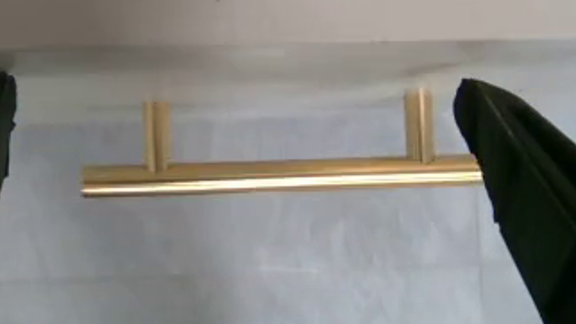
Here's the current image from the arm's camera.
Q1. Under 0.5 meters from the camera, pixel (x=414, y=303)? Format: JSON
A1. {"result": false}

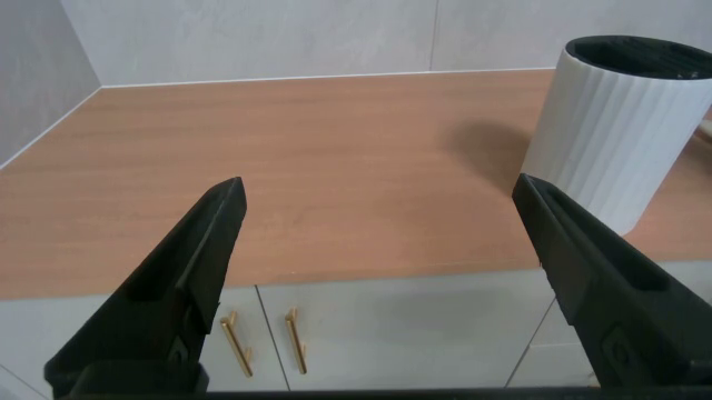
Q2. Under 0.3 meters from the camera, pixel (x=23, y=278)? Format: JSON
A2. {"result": false}

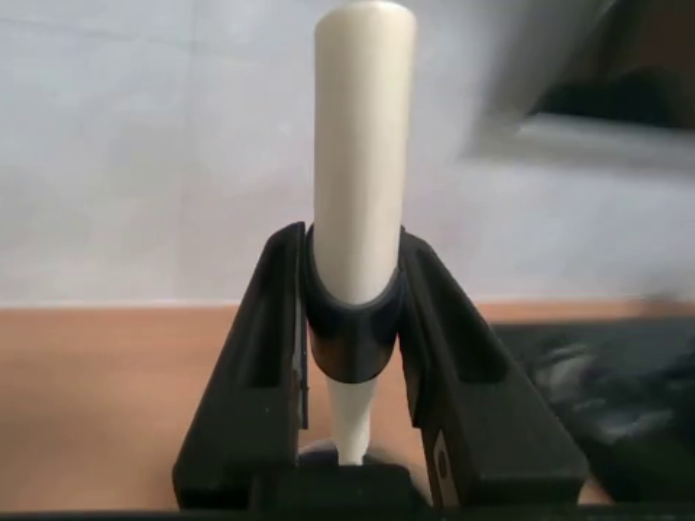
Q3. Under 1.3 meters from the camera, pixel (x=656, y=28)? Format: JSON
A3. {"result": true}

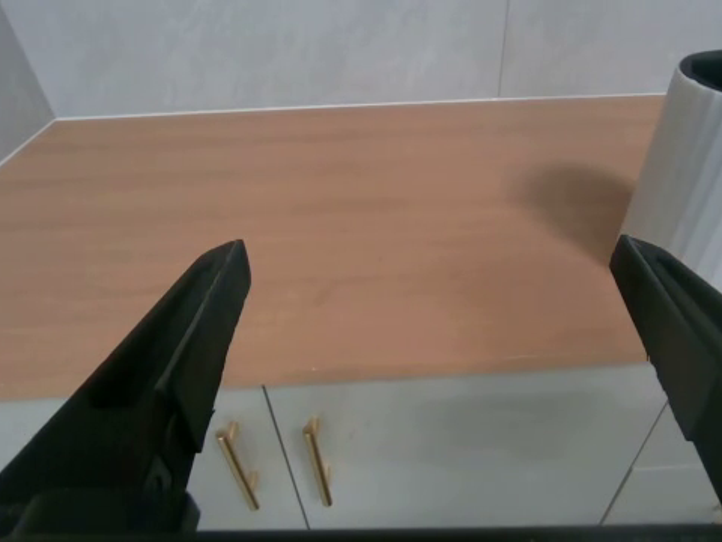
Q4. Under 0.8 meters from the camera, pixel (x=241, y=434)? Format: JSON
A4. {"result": true}

